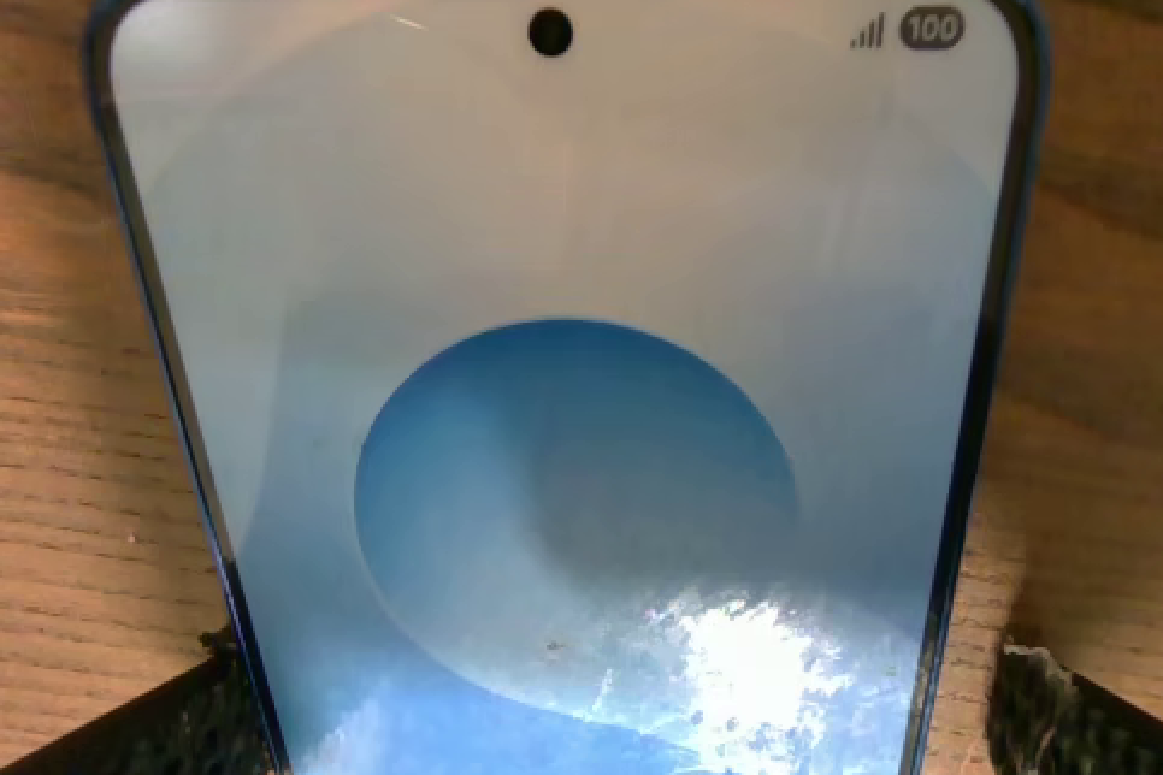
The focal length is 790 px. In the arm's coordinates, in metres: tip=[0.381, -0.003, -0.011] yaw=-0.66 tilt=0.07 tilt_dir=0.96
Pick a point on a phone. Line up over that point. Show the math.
Phone: pixel (574, 241)
Where the gripper would land: (638, 702)
Gap right in the picture ≈ -0.005 m
Gap up in the picture ≈ 0.057 m
Picture right, in the arm's axes = (cos(yaw), sin(yaw)) = (cos(-0.66), sin(-0.66)) = (0.790, -0.613)
Picture up, in the arm's axes = (-sin(yaw), cos(yaw)) = (0.613, 0.790)
Move = gap right × picture right + gap up × picture up = -0.005 × (0.790, -0.613) + 0.057 × (0.613, 0.790) = (0.031, 0.048) m
Target = tip + move = (0.381, -0.003) + (0.031, 0.048) = (0.412, 0.045) m
Distance to move = √(0.031² + 0.048²) = 0.057 m
Already lined up (within 0.02 m)? 0.057 ≥ 0.02, so no
